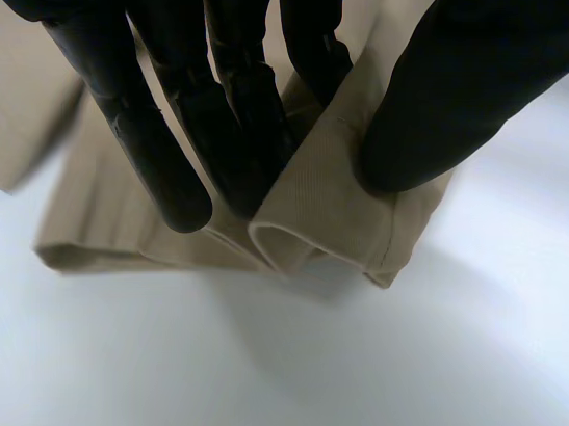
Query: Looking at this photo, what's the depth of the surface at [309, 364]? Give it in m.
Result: 0.218 m.
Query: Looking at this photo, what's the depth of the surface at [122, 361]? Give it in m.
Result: 0.242 m.
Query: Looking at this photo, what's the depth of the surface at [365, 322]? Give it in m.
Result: 0.219 m.
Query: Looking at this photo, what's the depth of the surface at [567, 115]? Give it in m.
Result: 0.231 m.
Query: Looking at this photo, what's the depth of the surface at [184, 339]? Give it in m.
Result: 0.239 m.
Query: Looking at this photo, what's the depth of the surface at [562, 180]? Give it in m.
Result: 0.220 m.
